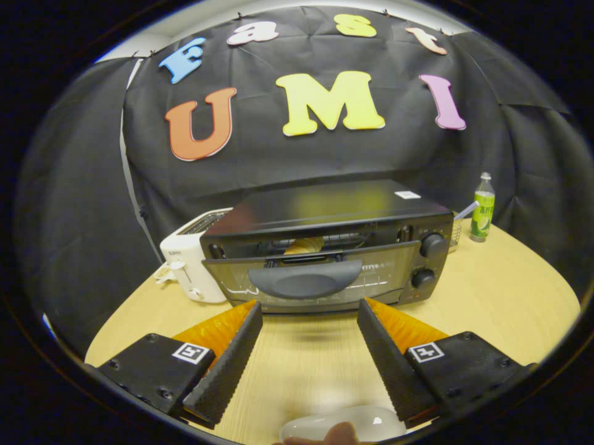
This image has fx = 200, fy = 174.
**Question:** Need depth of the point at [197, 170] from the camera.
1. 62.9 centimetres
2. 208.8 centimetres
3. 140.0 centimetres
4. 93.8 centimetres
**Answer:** 1

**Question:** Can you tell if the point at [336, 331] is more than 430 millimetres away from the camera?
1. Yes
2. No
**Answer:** 2

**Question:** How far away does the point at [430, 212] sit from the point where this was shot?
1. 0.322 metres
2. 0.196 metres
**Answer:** 2

